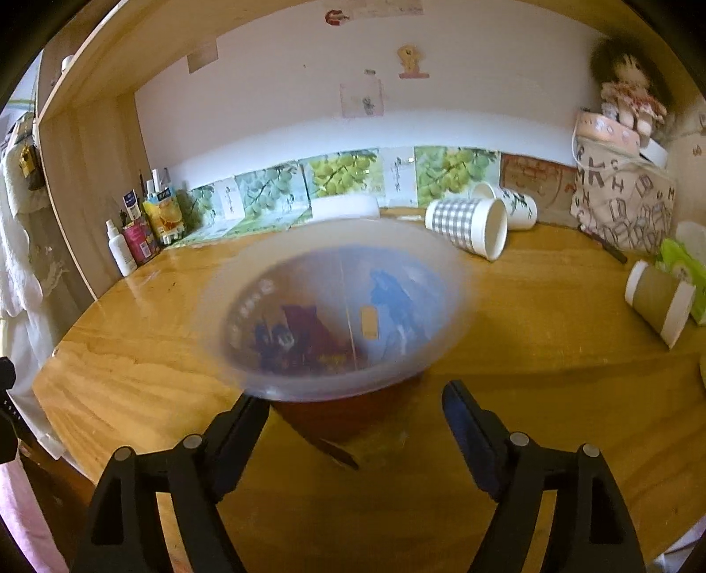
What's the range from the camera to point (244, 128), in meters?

Around 0.447 m

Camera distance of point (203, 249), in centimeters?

Around 45.4 cm

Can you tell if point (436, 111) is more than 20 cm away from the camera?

Yep

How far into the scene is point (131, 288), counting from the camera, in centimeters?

Around 38.8 cm

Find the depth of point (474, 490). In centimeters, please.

Around 10.4 cm

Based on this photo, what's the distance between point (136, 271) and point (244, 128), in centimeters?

Around 37.7 cm

